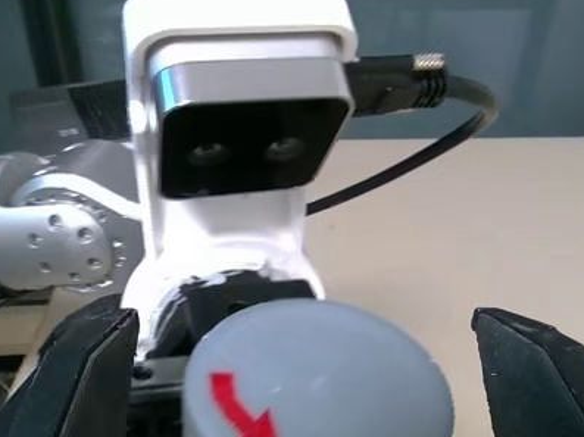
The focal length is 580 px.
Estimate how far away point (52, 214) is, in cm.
23.0
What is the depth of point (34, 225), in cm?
23.2
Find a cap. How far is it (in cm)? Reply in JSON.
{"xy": [314, 406], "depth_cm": 10.8}
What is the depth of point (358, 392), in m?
0.112
